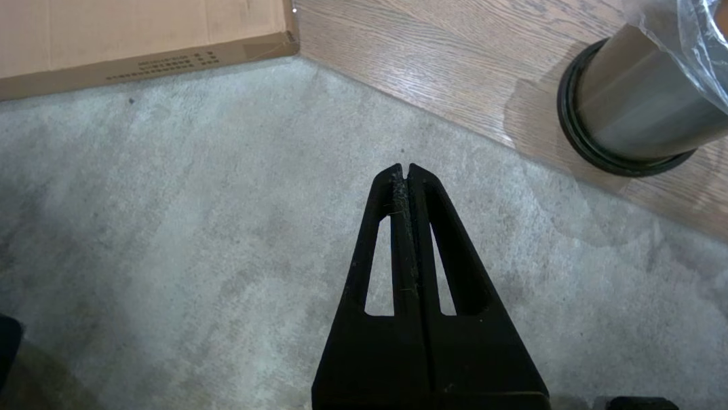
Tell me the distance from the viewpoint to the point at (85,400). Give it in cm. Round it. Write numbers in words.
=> sixty-nine centimetres
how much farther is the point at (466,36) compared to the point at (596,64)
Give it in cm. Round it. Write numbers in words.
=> twelve centimetres
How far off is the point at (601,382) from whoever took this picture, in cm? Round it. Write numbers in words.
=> sixty-five centimetres
